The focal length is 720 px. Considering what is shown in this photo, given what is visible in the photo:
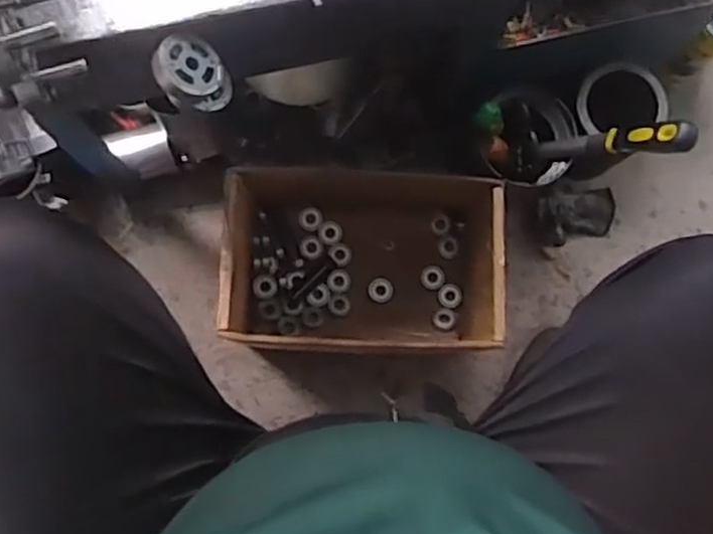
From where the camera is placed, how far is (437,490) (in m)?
0.433

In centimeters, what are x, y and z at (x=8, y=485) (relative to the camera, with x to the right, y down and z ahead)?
(-25.2, 15.8, 52.6)

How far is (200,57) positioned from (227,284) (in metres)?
0.271

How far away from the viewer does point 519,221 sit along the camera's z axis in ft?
3.284

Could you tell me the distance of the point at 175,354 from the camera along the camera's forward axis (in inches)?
22.56

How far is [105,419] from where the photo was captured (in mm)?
531

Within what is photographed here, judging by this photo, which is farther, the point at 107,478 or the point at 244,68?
the point at 244,68

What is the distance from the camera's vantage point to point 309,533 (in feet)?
1.253

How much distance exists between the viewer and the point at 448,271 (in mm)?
957

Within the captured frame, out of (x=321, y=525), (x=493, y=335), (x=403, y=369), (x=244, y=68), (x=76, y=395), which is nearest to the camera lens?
(x=321, y=525)

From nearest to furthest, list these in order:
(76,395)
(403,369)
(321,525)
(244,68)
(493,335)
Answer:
1. (321,525)
2. (76,395)
3. (493,335)
4. (244,68)
5. (403,369)

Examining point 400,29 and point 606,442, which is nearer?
point 606,442

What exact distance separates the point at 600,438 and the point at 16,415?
427mm

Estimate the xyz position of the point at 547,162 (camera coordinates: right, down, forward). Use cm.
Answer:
(23.0, -12.6, 86.5)

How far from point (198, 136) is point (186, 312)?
0.234m

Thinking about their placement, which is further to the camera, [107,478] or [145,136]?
[145,136]

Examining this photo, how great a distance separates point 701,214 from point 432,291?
16.15 inches

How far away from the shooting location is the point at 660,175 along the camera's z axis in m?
1.024

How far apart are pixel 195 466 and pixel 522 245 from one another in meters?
0.595

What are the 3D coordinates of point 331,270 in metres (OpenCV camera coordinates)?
(-0.033, 0.004, 0.955)

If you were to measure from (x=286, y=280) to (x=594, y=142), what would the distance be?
0.413 m

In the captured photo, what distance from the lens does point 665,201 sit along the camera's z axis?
40.20 inches

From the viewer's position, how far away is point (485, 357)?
3.174 ft
